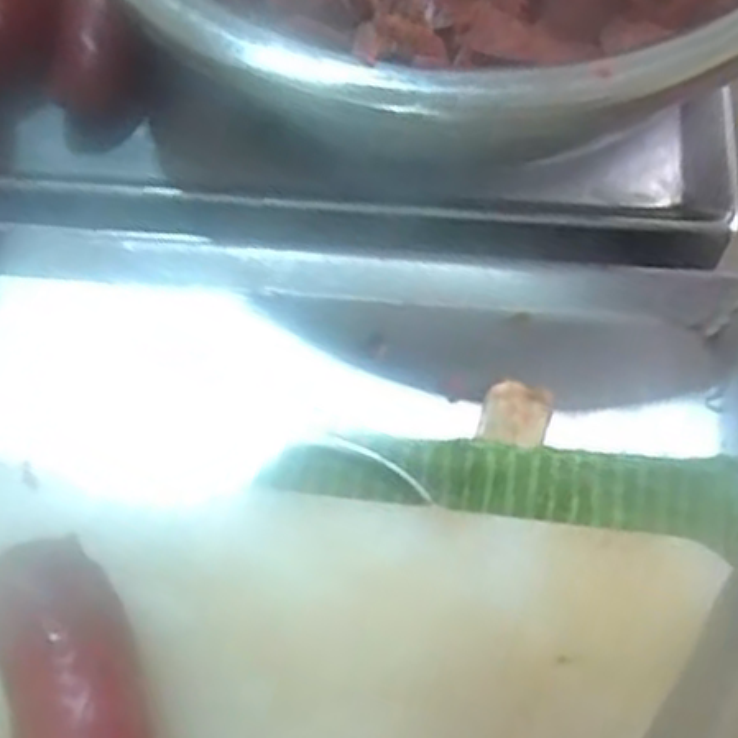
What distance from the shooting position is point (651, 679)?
1.134 feet

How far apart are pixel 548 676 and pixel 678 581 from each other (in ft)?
0.161

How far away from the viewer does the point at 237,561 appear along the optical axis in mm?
365

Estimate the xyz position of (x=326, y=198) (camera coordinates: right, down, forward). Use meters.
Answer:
(-0.016, -0.064, 0.418)

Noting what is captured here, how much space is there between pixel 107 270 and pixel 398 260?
110mm

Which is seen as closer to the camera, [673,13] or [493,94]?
[493,94]

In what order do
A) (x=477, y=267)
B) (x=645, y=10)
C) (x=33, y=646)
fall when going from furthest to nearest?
(x=477, y=267)
(x=645, y=10)
(x=33, y=646)

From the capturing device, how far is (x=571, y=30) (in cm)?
36.6

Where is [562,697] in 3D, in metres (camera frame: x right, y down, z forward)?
(0.057, 0.096, 0.347)

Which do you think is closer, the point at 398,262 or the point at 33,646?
the point at 33,646

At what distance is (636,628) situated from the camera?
35.1 centimetres

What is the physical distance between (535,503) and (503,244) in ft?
0.320

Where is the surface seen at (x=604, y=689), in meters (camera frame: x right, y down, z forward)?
(0.069, 0.094, 0.346)

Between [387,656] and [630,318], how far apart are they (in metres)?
0.151

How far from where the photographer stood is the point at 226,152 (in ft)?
1.438

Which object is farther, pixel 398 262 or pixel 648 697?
pixel 398 262

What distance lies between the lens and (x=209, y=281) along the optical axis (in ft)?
1.410

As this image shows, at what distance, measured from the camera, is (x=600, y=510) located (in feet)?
1.261

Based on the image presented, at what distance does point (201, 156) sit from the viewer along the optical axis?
0.441m

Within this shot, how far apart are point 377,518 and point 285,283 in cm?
10.6

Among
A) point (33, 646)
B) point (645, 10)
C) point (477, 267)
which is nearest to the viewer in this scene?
point (33, 646)

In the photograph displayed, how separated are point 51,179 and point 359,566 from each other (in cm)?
18.9

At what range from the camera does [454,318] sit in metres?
0.429
